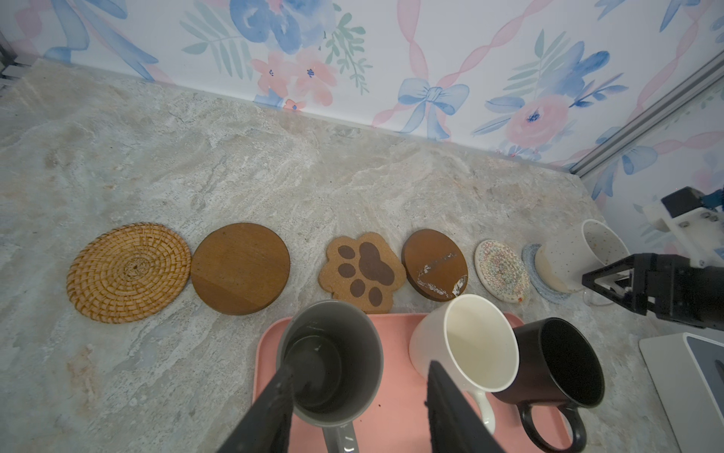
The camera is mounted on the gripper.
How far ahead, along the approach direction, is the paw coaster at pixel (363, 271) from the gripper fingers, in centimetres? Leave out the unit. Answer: 22.2
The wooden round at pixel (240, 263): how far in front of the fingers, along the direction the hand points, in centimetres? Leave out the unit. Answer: 18.9
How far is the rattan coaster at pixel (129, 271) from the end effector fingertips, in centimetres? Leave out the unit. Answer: 29.8
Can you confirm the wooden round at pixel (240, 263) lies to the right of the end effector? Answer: No
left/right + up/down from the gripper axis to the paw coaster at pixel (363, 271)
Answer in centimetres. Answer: 0.8 right and 11.4 down
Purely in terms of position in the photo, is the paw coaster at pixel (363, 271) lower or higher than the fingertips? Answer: Higher
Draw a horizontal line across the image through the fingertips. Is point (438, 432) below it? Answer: Yes
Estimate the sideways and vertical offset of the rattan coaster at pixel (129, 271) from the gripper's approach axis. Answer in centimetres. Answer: 24.2 left and 7.0 down
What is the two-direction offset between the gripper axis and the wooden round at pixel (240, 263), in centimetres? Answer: 13.8 left and 8.0 down
